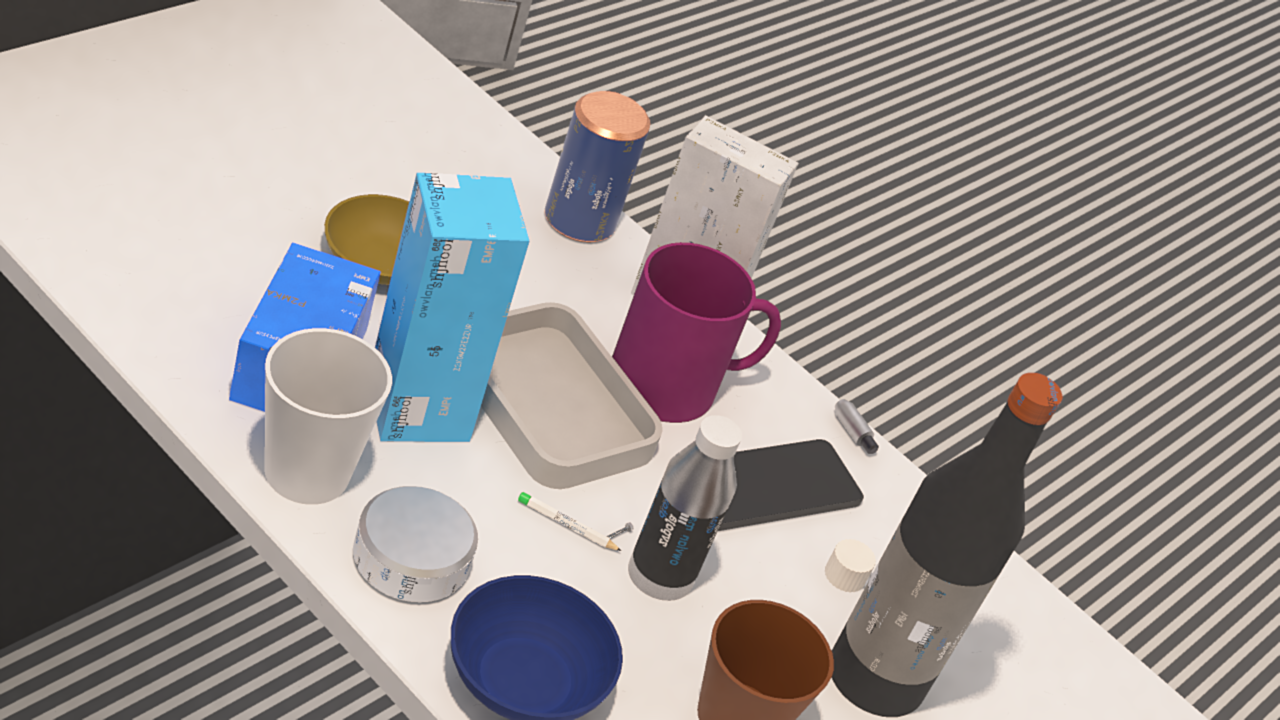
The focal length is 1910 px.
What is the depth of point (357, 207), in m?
1.598
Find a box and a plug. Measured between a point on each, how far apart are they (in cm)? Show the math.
Box: pixel (722, 195), depth ≈ 155.0 cm
Plug: pixel (856, 426), depth ≈ 157.7 cm
Offset across the image ≈ 21.9 cm
Depth offset = 157.7 − 155.0 = 2.7 cm
Distance = √(offset across the image² + depth offset²) = √(21.9² + 2.7²) = 22.1 cm
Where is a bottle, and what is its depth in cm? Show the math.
Pixel: (687, 512)
Edges: (656, 494), (721, 520)
Size in the image = √((721 − 656)² + (520 − 494)²) = 70 px
True size ≈ 4.9 cm
Distance = focal length × true size ÷ size in the image = 1910 × 4.9 ÷ 70 = 133.7 cm
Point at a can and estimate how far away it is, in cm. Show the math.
Pixel: (415, 543)
Edges: (357, 527), (472, 560)
Size in the image = √((472 − 357)² + (560 − 527)²) = 120 px
True size ≈ 8.4 cm
Distance = focal length × true size ÷ size in the image = 1910 × 8.4 ÷ 120 = 133.7 cm
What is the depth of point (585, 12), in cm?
360.0
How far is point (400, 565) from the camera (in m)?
1.316
